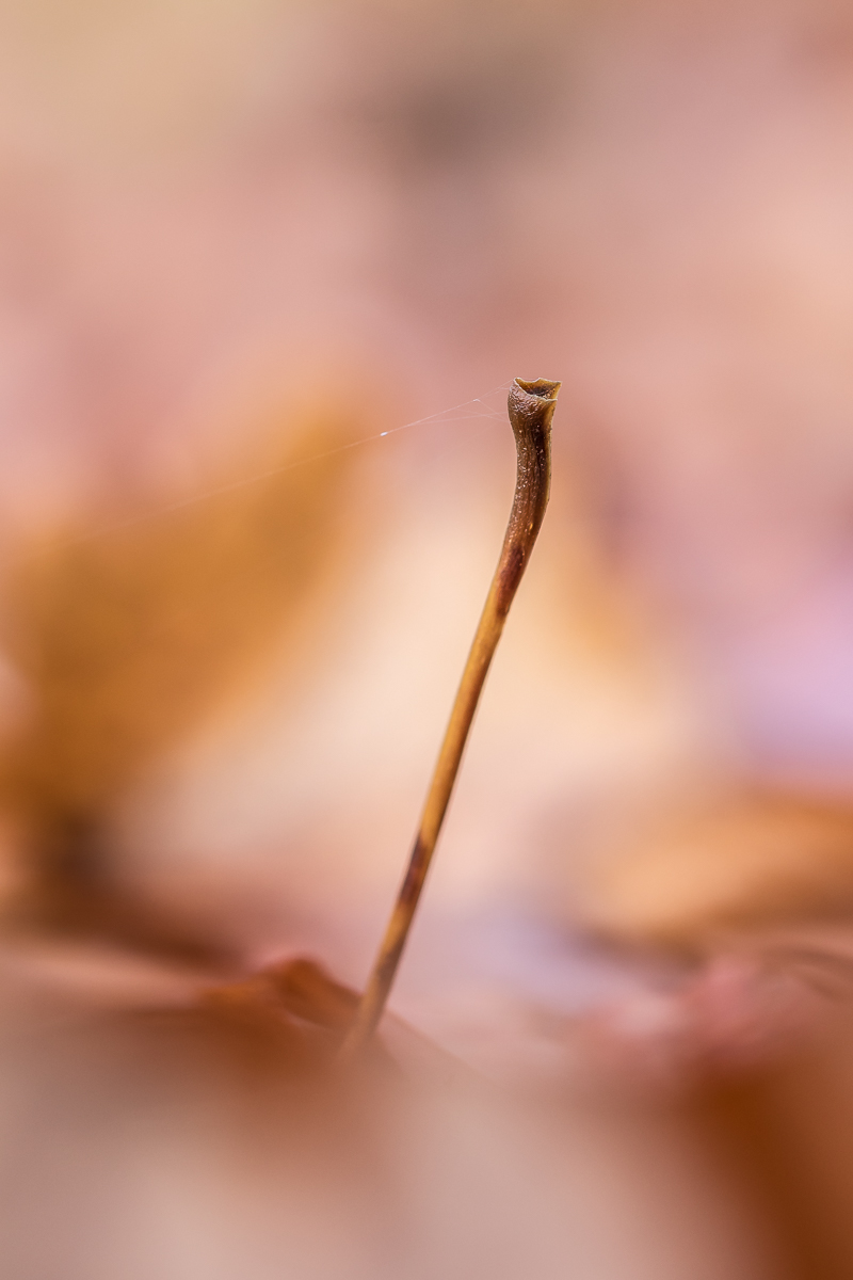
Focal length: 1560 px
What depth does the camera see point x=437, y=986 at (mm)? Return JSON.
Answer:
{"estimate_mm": 118}
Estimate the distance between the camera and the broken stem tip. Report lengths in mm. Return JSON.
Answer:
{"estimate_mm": 90}
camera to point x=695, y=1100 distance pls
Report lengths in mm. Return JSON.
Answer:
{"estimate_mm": 101}
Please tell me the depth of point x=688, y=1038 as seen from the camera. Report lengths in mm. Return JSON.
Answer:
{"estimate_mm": 107}
